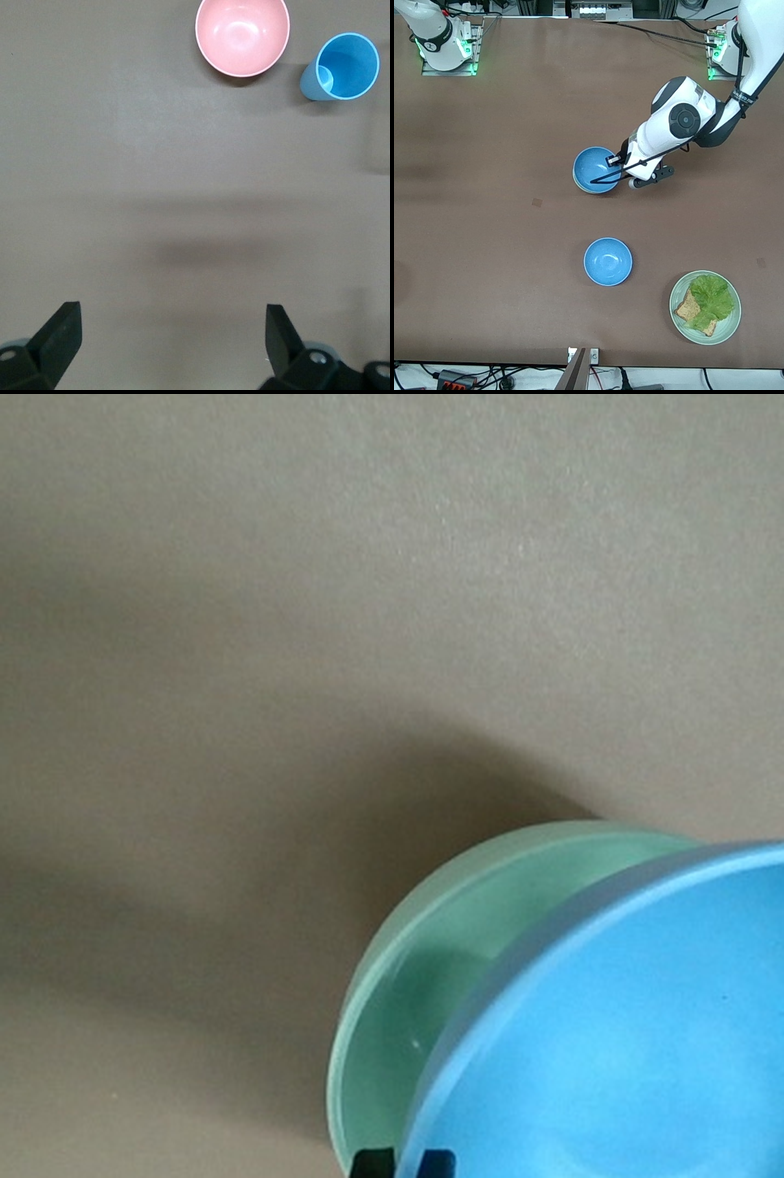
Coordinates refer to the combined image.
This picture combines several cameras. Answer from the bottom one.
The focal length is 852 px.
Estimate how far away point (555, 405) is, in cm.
20.8
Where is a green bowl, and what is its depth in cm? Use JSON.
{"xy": [427, 982], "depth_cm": 21.7}
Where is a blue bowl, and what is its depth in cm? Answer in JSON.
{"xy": [780, 1131], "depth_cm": 18.2}
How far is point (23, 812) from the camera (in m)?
0.216
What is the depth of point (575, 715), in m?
0.240
